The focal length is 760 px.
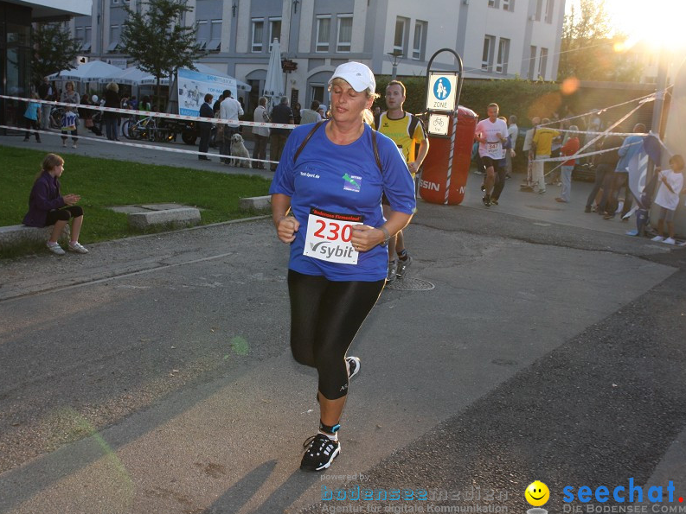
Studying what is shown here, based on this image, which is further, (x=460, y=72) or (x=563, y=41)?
(x=563, y=41)

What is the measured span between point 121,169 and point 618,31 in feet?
171

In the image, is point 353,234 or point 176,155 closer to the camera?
point 353,234

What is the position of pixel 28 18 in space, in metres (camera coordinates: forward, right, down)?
(25.04, -10.34, -7.86)

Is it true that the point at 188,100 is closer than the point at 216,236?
No

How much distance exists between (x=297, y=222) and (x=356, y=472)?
4.21 ft

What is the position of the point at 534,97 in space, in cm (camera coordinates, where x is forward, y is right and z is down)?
(2999, 749, -627)

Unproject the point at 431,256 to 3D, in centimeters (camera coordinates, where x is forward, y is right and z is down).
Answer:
(972, 112, -1)

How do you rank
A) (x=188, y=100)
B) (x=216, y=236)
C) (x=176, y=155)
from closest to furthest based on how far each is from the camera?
1. (x=216, y=236)
2. (x=176, y=155)
3. (x=188, y=100)

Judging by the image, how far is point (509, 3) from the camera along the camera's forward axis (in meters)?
46.5

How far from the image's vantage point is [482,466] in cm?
391

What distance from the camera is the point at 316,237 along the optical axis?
3728 millimetres

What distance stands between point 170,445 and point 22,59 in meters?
24.4

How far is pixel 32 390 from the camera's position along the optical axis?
4620 millimetres

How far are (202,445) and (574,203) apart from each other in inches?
618

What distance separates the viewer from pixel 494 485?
373cm

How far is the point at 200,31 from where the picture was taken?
4874 cm

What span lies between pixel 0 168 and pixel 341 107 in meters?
12.7

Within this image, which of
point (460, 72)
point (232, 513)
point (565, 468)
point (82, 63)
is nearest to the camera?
point (232, 513)

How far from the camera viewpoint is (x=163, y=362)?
17.2 ft

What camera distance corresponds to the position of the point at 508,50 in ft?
155

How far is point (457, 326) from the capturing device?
21.6 ft

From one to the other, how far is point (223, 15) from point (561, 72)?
26523mm
